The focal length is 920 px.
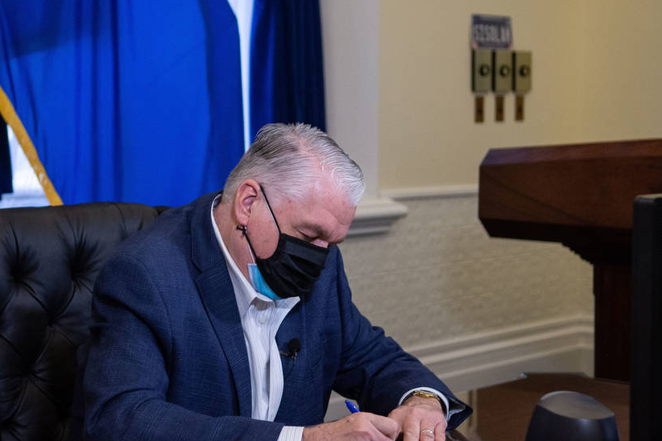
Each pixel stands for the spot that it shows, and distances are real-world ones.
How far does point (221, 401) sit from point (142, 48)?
211cm

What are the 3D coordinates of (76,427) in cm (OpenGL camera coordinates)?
(-45, -37, -163)

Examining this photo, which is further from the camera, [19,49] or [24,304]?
[19,49]

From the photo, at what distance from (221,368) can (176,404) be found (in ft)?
0.34

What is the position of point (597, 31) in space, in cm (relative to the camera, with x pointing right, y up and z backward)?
(138, 98, -476)

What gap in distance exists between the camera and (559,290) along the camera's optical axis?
4886 millimetres

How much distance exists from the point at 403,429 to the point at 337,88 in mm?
2602

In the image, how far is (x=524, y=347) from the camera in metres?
4.71

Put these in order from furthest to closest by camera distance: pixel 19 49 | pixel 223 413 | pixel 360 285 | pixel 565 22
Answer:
pixel 565 22 → pixel 360 285 → pixel 19 49 → pixel 223 413

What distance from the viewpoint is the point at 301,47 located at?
12.3 ft

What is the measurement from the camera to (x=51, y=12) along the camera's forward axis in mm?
3145

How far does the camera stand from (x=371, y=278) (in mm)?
4037

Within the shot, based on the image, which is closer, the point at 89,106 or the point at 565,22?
the point at 89,106

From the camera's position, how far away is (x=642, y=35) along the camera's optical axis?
4.57m

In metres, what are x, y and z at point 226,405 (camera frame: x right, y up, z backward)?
(-0.18, -0.32, -1.60)

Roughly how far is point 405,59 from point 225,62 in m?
0.93

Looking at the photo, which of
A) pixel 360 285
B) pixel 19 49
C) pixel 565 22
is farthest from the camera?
pixel 565 22

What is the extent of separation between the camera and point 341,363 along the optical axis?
6.32ft

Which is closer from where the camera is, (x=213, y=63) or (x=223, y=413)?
(x=223, y=413)

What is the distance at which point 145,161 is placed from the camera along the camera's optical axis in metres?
3.42

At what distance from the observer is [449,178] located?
4365 mm

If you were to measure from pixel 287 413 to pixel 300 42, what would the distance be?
2.30 meters

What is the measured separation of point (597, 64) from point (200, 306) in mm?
3690
